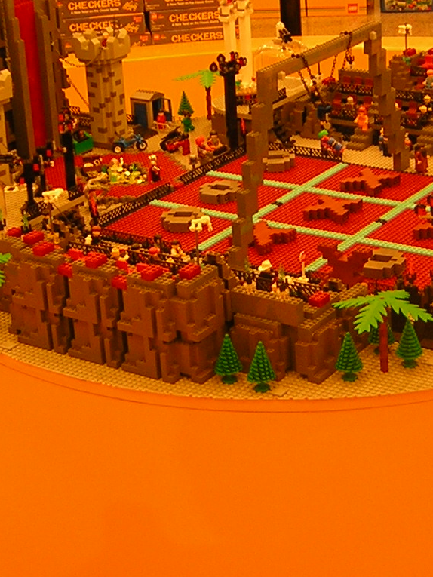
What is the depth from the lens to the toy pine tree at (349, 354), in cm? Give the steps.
Edge pixels: (346, 332), (351, 381)
Real size across the line of sight ~ 5.9 cm
Apparent size = sqrt((351 - 346)**2 + (381 - 332)**2) = 49 px
Focal length ~ 1390 px
Depth = focal length * real size / apparent size = 1390 * 5.9 / 49 = 167.4 cm
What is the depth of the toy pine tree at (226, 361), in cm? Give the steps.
Edge pixels: (229, 334), (217, 375)
Real size across the line of sight ~ 5.2 cm
Apparent size = sqrt((229 - 217)**2 + (375 - 334)**2) = 43 px
Depth = focal length * real size / apparent size = 1390 * 5.2 / 43 = 168.1 cm
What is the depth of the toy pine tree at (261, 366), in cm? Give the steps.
Edge pixels: (261, 341), (261, 392)
Real size across the line of sight ~ 6.2 cm
Apparent size = 392 - 341 = 51 px
Depth = focal length * real size / apparent size = 1390 * 6.2 / 51 = 169.0 cm
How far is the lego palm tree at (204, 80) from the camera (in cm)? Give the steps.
Edge pixels: (178, 76), (211, 117)
Real size across the line of sight ~ 10.5 cm
Apparent size = sqrt((211 - 178)**2 + (117 - 76)**2) = 53 px
Depth = focal length * real size / apparent size = 1390 * 10.5 / 53 = 275.4 cm
